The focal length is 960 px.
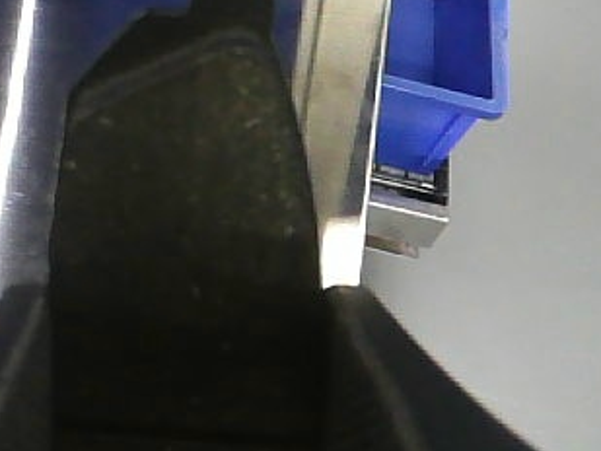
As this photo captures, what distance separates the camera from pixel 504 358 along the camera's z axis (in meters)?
1.37

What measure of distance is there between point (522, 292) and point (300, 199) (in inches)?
53.11

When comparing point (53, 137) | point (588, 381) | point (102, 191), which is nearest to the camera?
point (102, 191)

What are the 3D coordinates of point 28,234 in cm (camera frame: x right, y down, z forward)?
(-13.3, 0.5, 46.4)

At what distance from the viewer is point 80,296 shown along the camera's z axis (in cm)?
11.3

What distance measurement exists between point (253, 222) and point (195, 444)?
0.03 metres

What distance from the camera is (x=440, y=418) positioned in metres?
0.09

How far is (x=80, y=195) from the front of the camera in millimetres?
111

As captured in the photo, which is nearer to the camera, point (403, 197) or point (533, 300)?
point (403, 197)

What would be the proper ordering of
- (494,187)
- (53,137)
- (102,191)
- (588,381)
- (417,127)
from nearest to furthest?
(102,191), (53,137), (417,127), (588,381), (494,187)

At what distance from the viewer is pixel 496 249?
4.768ft

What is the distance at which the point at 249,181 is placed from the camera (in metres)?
0.11

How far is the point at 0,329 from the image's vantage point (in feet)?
0.34

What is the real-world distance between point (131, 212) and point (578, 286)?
54.96 inches

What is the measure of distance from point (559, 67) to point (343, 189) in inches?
49.60

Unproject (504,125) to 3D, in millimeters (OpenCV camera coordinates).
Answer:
(323, -162, 1575)

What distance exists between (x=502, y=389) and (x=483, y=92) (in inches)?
16.06

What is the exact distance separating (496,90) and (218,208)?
1.10 m

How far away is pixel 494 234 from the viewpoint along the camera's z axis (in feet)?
4.81

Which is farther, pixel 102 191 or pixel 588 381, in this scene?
pixel 588 381

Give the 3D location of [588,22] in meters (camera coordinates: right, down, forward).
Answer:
(0.500, -0.359, 1.733)

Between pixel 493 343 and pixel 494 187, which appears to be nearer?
pixel 493 343

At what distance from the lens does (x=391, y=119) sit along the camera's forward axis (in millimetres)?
1188
